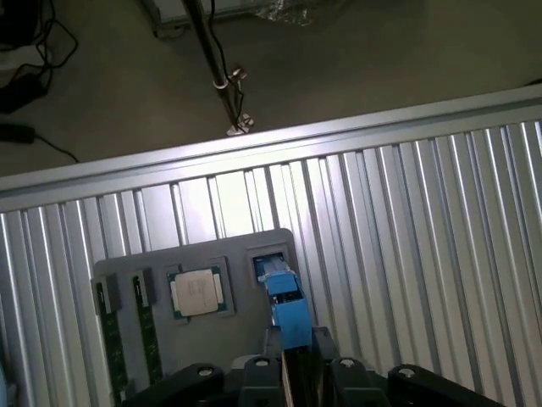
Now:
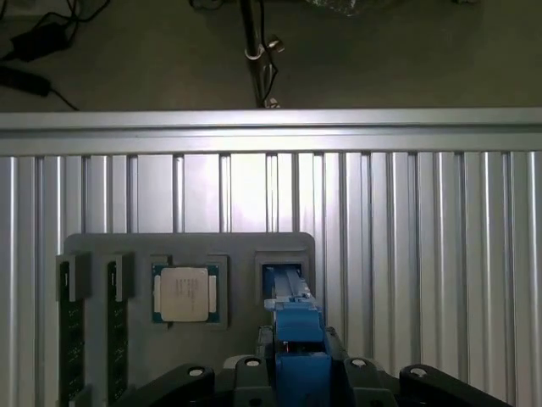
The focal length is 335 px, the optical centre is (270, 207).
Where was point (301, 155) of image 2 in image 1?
[271, 167]
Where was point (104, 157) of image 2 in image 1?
[114, 194]
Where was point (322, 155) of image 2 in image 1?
[288, 164]
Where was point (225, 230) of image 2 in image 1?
[221, 236]
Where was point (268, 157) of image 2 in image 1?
[245, 173]
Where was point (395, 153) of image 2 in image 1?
[345, 154]
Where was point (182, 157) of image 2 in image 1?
[177, 184]
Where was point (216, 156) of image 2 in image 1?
[204, 179]
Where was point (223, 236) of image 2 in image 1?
[219, 242]
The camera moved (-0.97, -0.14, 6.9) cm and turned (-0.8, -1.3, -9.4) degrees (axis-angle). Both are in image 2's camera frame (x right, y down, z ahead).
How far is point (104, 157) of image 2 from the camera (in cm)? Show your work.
Same point in image 1: (114, 194)
Lens distortion: small
Corrected for the turn = (114, 194) rotated by (0.8, 1.3, 9.4) degrees = (127, 165)
Parallax in x = 127 - 104 = 23 px
Pixels from centre = 127 - 270 = -143 px
Depth = (focal length * move right - pixels from centre * move ahead) / parallax = (335 * (-0.97) - (-143) * 6.9) / 23 = (-324.95 - (-986.7)) / 23 = 661.75 / 23 = 28.8 cm
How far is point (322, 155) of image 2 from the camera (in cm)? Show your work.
Same point in image 1: (288, 164)
Lens distortion: small
Corrected for the turn = (288, 164) rotated by (0.8, 1.3, 9.4) degrees = (303, 163)
Parallax in x = 303 - 322 = -19 px
Pixels from centre = 303 - 270 = 33 px
Depth = (focal length * move right - pixels from centre * move ahead) / parallax = (335 * (-0.97) - 33 * 6.9) / (-19) = (-324.95 - 227.7) / (-19) = -552.65 / (-19) = 29.1 cm
